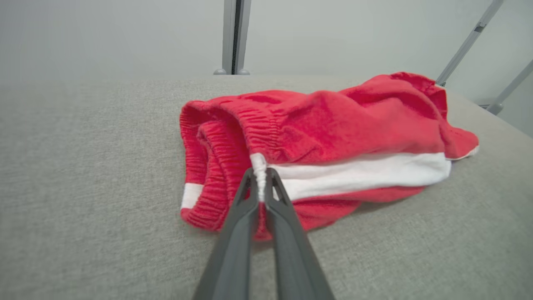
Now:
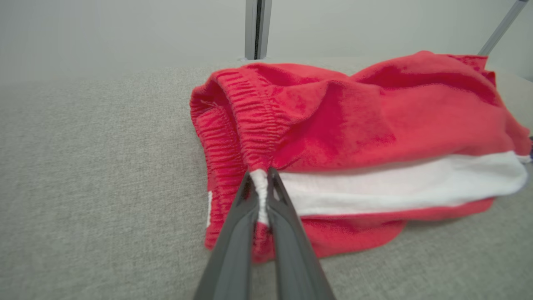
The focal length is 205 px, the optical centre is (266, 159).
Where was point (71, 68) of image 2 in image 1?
[41, 71]
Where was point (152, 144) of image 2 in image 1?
[111, 157]
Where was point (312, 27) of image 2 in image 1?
[288, 43]
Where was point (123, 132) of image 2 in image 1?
[84, 144]
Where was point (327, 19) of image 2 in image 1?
[302, 37]
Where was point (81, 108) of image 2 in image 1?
[45, 118]
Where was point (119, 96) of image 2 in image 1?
[84, 108]
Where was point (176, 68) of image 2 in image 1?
[145, 80]
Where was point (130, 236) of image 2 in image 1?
[81, 245]
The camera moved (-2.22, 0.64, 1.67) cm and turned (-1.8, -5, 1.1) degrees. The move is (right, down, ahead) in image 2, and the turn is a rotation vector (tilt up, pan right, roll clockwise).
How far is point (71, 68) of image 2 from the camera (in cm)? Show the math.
Match in image 1: (41, 71)
Lens distortion: too large to triangulate
Estimated depth ≈ 48.0 cm
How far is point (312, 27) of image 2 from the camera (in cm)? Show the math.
Match in image 1: (288, 43)
Lens distortion: small
With the camera's turn undone = (288, 43) rotated by (1.8, 5, -1.1) degrees = (305, 32)
Shift in x = 305 − 312 = -7 px, too small to triangulate
Estimated depth ≈ 58.8 cm
